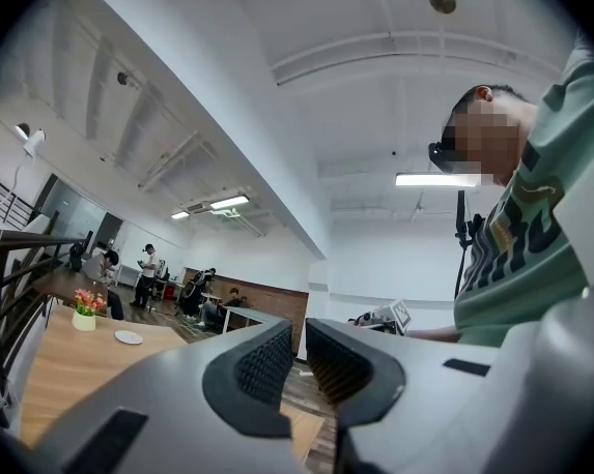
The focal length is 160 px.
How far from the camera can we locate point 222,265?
15.422ft

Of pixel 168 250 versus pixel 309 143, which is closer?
pixel 309 143

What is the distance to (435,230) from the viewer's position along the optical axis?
262.4 cm

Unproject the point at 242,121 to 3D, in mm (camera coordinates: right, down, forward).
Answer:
(-454, -968, 1094)

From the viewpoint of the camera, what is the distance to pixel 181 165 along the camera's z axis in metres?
3.13

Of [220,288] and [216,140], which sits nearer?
[216,140]

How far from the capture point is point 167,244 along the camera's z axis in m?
5.11

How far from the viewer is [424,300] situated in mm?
2259

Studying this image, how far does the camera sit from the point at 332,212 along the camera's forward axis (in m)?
3.36

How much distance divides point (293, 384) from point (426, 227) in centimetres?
374.2

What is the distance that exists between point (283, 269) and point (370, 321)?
11.648 feet

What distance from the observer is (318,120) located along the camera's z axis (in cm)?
194.0

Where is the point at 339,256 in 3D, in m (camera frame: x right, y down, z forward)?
(0.909, 0.410, 3.262)

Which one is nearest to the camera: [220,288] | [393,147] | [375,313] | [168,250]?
[375,313]

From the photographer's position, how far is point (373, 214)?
311.1 centimetres

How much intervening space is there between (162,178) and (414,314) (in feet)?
23.37

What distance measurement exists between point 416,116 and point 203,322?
18.231 feet

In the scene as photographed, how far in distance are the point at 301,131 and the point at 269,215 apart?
2.46 metres

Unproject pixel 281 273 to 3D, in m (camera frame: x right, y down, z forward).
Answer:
(-0.382, 0.908, 3.768)

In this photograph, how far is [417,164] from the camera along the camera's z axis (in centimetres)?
209.0

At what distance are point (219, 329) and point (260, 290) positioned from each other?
1442 mm

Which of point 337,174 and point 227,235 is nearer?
point 337,174

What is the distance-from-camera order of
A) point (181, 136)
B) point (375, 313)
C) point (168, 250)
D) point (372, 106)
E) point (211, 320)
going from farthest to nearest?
point (168, 250) > point (211, 320) > point (181, 136) > point (372, 106) > point (375, 313)
